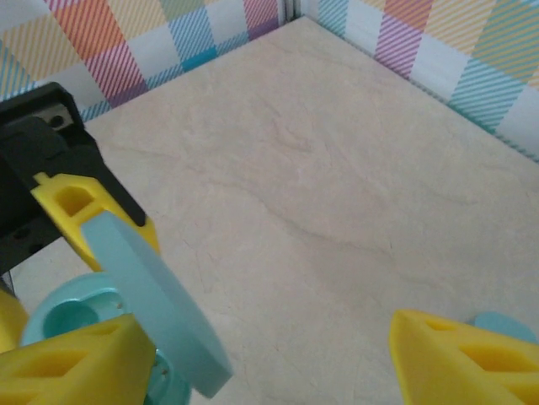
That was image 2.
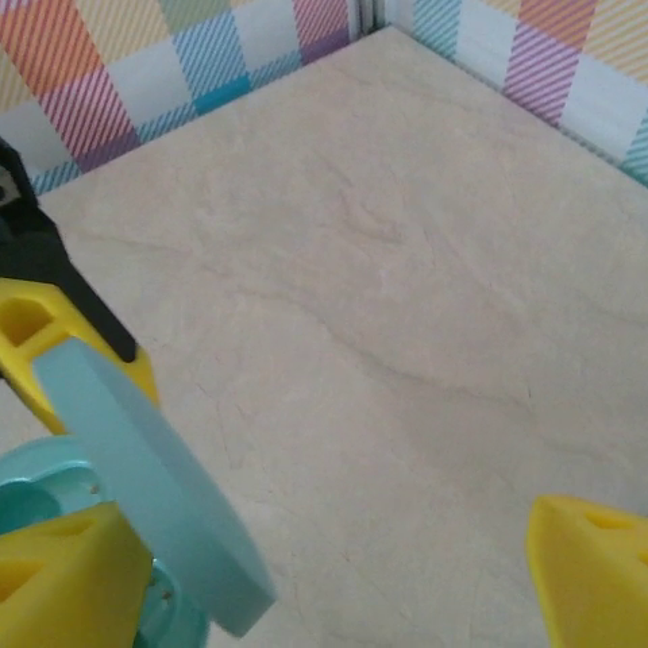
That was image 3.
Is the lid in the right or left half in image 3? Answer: left
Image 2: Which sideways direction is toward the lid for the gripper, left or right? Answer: left
